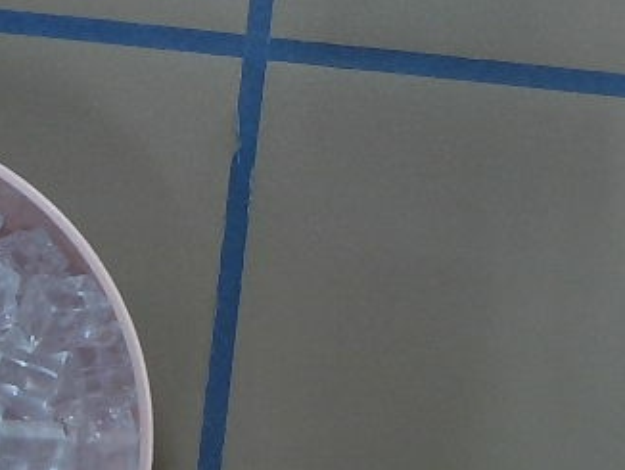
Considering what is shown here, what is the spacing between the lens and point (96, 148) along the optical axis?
378 millimetres

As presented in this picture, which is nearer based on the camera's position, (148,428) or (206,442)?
(148,428)

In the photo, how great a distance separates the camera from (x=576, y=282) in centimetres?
37.1

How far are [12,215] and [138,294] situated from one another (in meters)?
0.071

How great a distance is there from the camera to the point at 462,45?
381mm

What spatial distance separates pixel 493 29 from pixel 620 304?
0.129 meters

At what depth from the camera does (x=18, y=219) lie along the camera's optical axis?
12.64 inches

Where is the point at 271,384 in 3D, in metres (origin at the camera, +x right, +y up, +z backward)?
(-0.017, -0.063, -0.369)

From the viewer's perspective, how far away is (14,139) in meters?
0.379

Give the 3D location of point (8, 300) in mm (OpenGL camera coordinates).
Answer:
(-108, -23, -318)

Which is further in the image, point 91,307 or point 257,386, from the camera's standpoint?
point 257,386

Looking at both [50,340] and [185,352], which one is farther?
[185,352]

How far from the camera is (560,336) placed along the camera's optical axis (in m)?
0.370

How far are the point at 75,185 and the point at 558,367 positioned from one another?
21.7 centimetres

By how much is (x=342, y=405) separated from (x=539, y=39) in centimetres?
17.7

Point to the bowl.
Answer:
(137, 411)

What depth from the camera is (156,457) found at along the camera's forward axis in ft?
1.201

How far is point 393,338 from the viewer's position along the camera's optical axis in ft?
1.214
